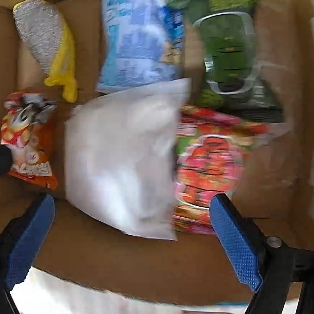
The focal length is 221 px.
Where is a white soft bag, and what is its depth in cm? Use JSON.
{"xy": [125, 157], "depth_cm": 14.5}
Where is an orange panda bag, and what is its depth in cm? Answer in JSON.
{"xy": [29, 137], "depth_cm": 18.5}
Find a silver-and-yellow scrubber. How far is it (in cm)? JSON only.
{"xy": [46, 38], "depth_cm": 18.1}
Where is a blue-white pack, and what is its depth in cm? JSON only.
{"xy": [136, 38], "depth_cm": 15.7}
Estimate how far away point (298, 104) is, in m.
0.15
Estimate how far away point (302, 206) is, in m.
0.14
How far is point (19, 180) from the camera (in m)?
0.24
